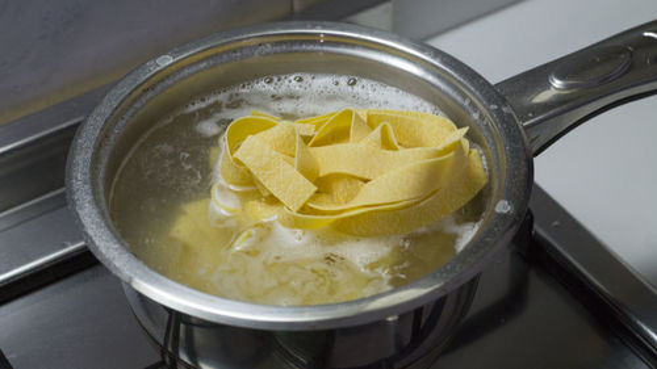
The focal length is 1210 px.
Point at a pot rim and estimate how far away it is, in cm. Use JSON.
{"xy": [302, 314], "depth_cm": 41.7}
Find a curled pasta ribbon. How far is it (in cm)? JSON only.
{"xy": [352, 170], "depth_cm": 48.0}
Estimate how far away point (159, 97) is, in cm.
52.1
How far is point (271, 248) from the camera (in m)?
0.482
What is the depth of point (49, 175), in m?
0.599
